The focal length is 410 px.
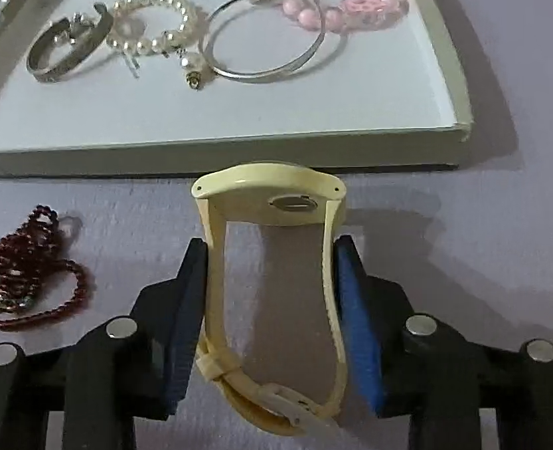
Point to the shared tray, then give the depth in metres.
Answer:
(192, 161), 0.155 metres

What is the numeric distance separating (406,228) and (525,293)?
53mm

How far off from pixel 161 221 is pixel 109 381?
0.101 metres

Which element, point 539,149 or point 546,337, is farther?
point 539,149

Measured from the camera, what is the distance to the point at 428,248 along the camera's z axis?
0.143 meters

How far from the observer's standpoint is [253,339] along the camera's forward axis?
137mm

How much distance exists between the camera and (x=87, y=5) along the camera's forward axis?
0.839 ft

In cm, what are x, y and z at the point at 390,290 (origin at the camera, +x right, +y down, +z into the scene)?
(2.7, 1.7, 9.6)

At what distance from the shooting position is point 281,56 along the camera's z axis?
0.197 meters

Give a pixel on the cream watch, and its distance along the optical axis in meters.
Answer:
(273, 286), 0.145 meters

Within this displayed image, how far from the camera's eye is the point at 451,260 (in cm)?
13.9

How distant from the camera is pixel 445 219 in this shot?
14.7 centimetres

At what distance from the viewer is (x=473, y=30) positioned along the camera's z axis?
0.193 metres

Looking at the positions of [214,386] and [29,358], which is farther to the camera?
[214,386]

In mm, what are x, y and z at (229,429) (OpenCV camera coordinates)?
(-15, 68, 123)

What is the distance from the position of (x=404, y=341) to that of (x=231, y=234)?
89mm

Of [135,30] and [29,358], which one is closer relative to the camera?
[29,358]

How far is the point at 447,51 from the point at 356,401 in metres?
0.143

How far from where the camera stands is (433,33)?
171 mm
